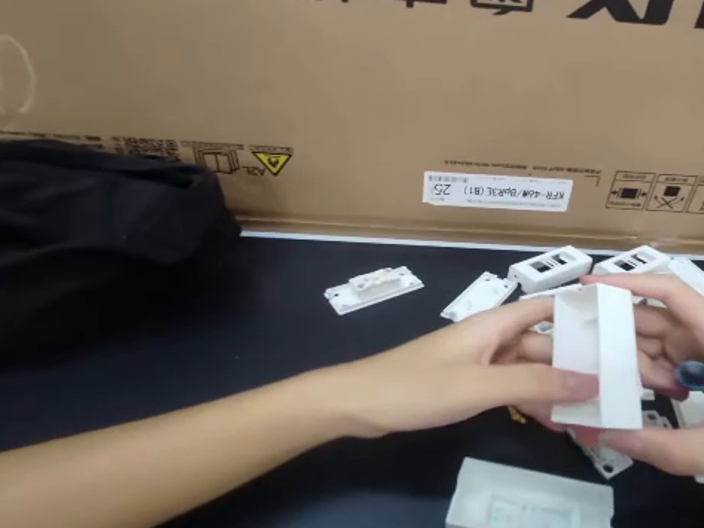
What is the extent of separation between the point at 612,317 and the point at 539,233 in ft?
0.86

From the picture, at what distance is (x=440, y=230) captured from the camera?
1.550 feet

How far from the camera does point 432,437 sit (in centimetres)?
33.5

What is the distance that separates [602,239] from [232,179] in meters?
0.38

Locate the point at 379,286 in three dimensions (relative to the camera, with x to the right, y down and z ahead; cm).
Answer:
(2.5, 2.4, 42.8)

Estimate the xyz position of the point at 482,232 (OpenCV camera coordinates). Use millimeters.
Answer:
(128, -38, 465)

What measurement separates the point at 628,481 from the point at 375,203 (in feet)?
1.11

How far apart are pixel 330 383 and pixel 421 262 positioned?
0.811 ft

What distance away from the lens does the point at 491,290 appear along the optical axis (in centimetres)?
42.6

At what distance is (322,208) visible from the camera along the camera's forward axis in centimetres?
49.1

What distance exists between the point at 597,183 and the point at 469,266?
0.17 metres

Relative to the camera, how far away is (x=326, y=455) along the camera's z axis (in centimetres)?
35.2

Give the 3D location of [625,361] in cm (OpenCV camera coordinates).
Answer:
(12.0, 6.0, 20.5)

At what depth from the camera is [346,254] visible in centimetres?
48.9

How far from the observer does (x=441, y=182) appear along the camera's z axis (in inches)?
17.41

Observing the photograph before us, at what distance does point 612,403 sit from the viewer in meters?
0.20

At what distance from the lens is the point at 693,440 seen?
7.58 inches
